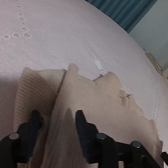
From the camera's point of view, which is nearer: pixel (98, 156) or the knit at (97, 103)?
pixel (98, 156)

Range to pixel (145, 15) in inches? Leave out the unit.
63.9

how far away is pixel (29, 78) from the camera in this shot
[inches] Leave out the unit.
4.8

How far do you reckon pixel (29, 74) is from the knit at (97, 103) in inches? Leave out the unit.
5.1

How much farther from the camera is pixel (12, 83) than pixel (5, 134) in inches? Leave out the unit.
1.5

How far is pixel (29, 74) from me, looking through this camera in inches? Leave out the unit.
4.8

How long would a straight line from pixel (145, 15) to pixel (98, 156) be in inches? Leave out the unit.
88.0

